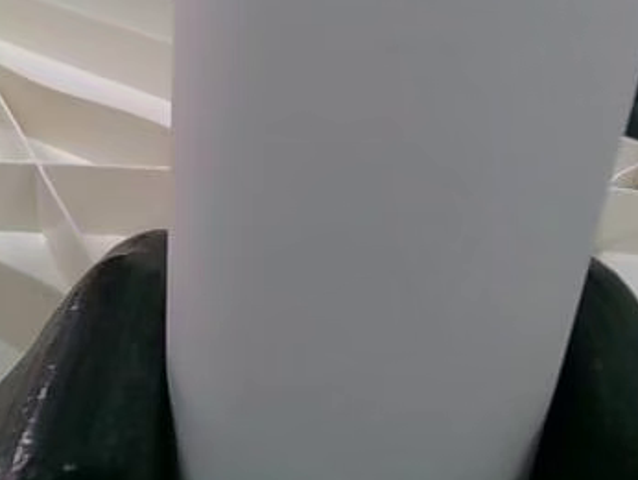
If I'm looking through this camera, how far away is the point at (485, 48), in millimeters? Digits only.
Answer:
53
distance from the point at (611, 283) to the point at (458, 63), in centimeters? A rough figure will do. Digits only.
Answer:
3
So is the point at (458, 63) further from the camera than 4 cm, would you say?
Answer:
yes
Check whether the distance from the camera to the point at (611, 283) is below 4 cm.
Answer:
no
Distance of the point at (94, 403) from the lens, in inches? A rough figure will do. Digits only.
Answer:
2
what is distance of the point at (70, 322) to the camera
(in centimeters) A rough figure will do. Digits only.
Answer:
7
